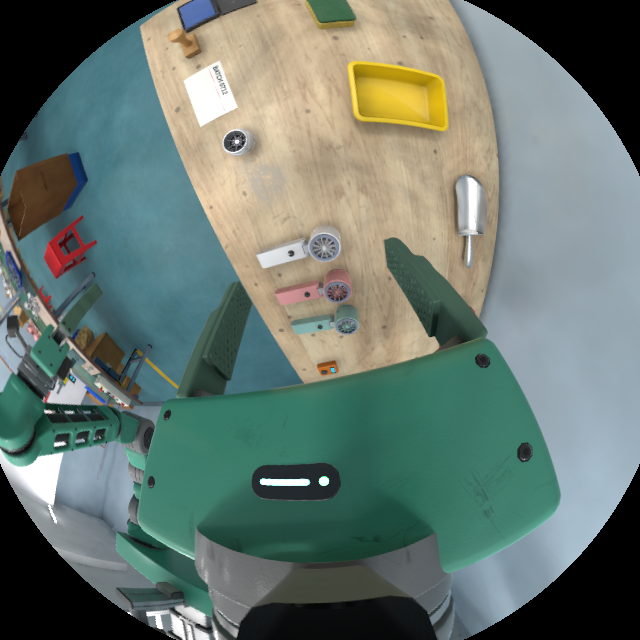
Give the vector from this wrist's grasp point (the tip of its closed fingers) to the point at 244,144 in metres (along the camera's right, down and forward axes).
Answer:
(-0.114, -0.243, 0.094)

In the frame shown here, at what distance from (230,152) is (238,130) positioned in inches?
1.52

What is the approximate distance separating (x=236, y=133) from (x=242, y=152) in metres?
0.044

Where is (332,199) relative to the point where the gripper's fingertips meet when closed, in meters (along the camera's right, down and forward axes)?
(0.028, -0.188, 0.203)

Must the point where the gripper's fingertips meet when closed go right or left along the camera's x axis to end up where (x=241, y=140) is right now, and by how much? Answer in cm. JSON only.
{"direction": "left", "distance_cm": 11.8}

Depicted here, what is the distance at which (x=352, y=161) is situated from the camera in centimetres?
29.6

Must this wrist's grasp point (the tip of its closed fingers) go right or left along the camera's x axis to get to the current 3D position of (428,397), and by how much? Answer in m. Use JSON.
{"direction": "right", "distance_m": 0.028}

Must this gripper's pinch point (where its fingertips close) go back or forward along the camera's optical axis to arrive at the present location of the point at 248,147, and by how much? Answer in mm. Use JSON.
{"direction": "forward", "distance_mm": 98}

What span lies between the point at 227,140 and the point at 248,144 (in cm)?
4.0

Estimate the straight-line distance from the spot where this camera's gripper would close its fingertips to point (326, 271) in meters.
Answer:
0.314

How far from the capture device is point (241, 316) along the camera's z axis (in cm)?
13.3

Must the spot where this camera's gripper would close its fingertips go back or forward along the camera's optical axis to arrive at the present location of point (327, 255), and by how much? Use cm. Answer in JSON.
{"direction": "forward", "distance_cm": 23.1}

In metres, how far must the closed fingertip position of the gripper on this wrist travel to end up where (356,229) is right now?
0.294

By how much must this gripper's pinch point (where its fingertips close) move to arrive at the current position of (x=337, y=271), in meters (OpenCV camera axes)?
(0.041, -0.067, 0.285)

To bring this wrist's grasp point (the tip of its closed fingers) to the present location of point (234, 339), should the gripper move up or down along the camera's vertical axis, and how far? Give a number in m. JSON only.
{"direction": "down", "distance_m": 0.045}

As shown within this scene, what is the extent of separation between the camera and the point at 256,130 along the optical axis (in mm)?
246

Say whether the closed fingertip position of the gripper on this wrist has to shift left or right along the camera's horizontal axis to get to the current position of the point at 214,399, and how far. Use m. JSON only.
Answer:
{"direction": "left", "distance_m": 0.026}

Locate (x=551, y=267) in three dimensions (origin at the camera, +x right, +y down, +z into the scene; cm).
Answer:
(45.8, -10.4, 22.6)

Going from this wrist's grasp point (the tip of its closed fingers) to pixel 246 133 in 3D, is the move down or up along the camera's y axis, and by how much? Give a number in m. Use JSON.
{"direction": "up", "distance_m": 0.252}

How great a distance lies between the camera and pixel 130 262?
121.4 centimetres
